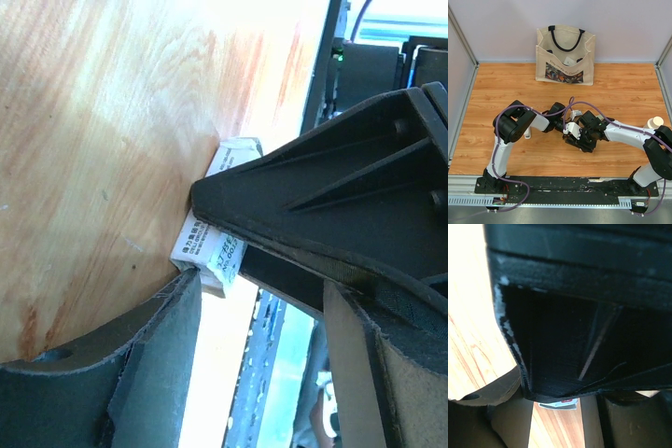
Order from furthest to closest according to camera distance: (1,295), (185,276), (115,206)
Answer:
1. (185,276)
2. (115,206)
3. (1,295)

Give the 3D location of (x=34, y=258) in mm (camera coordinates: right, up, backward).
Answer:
(-37, -7, -83)

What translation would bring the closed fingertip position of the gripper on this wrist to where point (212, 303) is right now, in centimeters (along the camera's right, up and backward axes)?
(-1.9, -1.9, -4.6)

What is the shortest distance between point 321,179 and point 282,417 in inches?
19.88

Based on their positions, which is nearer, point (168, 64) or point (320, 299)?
point (168, 64)

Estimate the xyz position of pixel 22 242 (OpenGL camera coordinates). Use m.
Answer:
(-0.037, -0.004, -0.079)

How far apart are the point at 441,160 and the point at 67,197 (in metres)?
0.093

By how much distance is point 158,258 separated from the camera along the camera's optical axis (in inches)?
5.22

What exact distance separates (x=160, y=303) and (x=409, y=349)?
60 mm

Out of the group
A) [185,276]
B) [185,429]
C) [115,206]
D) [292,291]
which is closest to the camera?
[115,206]

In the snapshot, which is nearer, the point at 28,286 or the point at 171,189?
the point at 28,286

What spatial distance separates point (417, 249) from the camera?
10.5 cm

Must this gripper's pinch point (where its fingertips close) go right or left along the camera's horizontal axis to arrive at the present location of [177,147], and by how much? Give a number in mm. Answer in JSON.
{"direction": "left", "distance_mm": 29}

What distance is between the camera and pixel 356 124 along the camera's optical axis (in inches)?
4.96

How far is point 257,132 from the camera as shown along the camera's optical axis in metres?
0.215

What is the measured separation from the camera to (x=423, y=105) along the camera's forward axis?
0.113 m

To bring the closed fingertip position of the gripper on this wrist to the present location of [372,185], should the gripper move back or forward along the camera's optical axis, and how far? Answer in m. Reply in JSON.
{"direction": "back", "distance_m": 0.031}

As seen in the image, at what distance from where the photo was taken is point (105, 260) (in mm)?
106

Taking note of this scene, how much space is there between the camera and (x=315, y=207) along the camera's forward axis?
122mm

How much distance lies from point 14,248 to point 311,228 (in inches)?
3.01

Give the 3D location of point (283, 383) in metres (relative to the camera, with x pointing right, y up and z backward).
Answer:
(0.070, -0.188, -0.469)

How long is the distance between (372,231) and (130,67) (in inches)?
3.06

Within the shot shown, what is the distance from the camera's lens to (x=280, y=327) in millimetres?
366

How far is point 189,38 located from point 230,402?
22.0 cm

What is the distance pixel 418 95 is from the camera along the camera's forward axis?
11.5 cm

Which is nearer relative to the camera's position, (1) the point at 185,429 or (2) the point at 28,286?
(2) the point at 28,286

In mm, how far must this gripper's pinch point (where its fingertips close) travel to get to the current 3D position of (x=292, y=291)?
15
